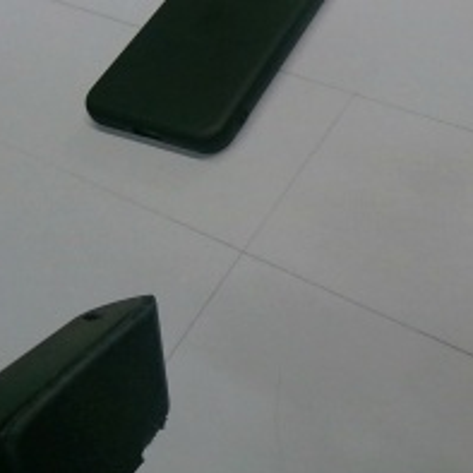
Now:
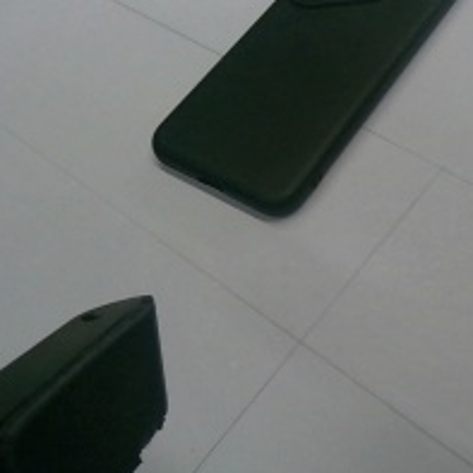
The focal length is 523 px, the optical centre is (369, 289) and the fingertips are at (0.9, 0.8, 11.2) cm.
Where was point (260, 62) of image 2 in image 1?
[178, 25]
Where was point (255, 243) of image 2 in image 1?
[192, 178]
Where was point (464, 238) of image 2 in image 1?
[381, 147]
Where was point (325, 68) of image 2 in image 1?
[239, 24]
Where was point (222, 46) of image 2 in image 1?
[141, 19]
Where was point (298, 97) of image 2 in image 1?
[218, 50]
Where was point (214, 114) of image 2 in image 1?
[141, 73]
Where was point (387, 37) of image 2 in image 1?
out of view
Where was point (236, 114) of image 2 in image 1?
[161, 70]
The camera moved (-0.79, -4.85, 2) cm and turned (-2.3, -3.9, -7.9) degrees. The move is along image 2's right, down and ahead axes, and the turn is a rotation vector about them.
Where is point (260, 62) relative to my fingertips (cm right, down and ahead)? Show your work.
Same point in image 1: (178, 25)
Lens distortion: small
With the camera's turn undone = (178, 25) rotated by (2.3, 3.9, 7.9) degrees = (253, -18)
Shift in y = -18 - 62 = -80 px
Pixels from centre = -18 - 289 = -307 px
Depth = (focal length * move down - pixels from centre * move ahead) / shift = (523 * (-4.85) - (-307) * 2) / (-80) = (-2536.55 - (-614)) / (-80) = -1922.55 / (-80) = 24.0 cm
Right of the camera ≈ -5.1 cm
Down from the camera ≈ -10.6 cm
From the fingertips = (right, down, depth) - fingertips = (-5.1, -10.6, 24.0) - (0.9, 0.8, 11.2) = (-6.0, -11.4, 12.8) cm
If I closed now, would that point be between the fingertips? no
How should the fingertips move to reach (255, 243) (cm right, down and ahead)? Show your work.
Same point in image 1: (192, 178)
Lens distortion: small
With the camera's turn undone = (192, 178) rotated by (2.3, 3.9, 7.9) degrees = (247, 138)
Shift in y = 138 - 243 = -105 px
Pixels from centre = 138 - 289 = -151 px
Depth = (focal length * move down - pixels from centre * move ahead) / shift = (523 * (-4.85) - (-151) * 2) / (-105) = (-2536.55 - (-302)) / (-105) = -2234.55 / (-105) = 21.3 cm
Right of the camera = (x - centre x) * depth / focal length = (255 - 369) * 21.3 / 523 = -4.6 cm
Down from the camera = (y - centre y) * depth / focal length = (243 - 289) * 21.3 / 523 = -1.9 cm
From the fingertips = (right, down, depth) - fingertips = (-4.6, -1.9, 21.3) - (0.9, 0.8, 11.2) = (-5.5, -2.7, 10.1) cm
If I closed now, would that point be between the fingertips? no
